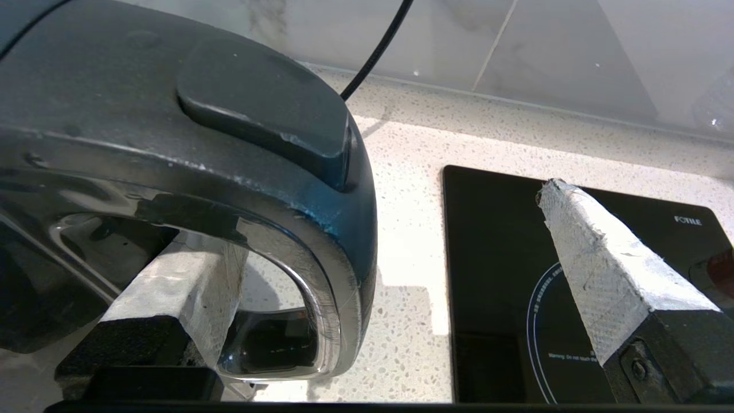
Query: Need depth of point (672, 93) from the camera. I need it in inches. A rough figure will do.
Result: 15 inches
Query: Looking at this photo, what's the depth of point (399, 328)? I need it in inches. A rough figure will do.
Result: 11 inches
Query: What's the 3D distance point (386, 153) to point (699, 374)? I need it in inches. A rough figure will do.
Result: 13 inches
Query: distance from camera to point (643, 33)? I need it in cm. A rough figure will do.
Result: 33 centimetres
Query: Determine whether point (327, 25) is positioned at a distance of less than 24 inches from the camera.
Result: Yep
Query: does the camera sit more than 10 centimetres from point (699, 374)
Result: Nope
